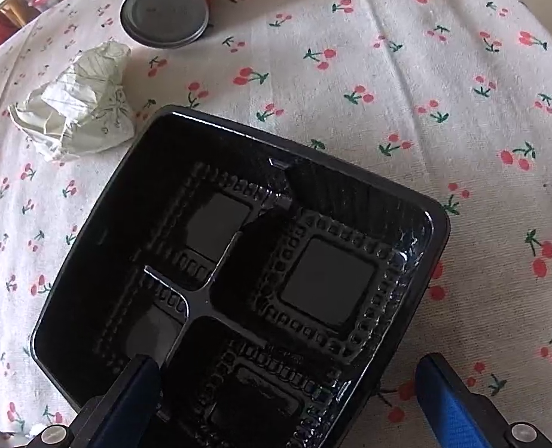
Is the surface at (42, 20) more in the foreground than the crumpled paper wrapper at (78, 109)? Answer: no
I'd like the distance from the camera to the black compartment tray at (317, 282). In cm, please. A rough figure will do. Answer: 12 centimeters
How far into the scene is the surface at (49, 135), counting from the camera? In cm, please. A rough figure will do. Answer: 16 centimeters
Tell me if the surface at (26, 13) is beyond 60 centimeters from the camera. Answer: yes
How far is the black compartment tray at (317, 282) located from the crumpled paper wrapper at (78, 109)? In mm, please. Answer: 116 millimeters
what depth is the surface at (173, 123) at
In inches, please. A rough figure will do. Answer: 5 inches
